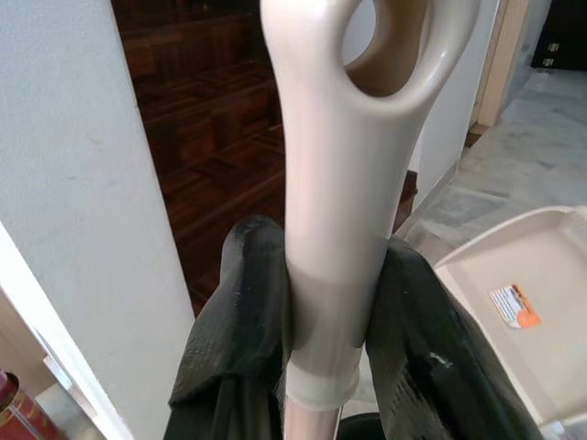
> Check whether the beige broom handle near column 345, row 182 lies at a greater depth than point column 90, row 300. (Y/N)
N.
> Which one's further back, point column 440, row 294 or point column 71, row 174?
Point column 71, row 174.
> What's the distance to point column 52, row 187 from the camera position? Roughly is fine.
Approx. 343 millimeters.
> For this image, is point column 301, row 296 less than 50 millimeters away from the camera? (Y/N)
N.
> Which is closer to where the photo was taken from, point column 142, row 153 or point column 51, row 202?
Point column 51, row 202.
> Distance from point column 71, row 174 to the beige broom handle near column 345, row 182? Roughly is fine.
Approx. 369 millimeters.
